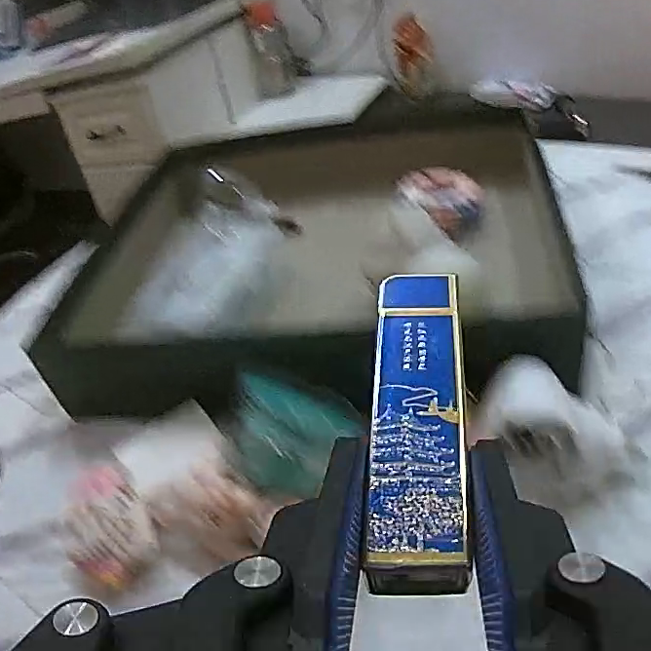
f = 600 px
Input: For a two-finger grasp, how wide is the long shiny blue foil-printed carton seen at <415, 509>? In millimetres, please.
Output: 17mm
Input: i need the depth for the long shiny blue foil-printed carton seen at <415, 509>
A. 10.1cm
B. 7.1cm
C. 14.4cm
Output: A
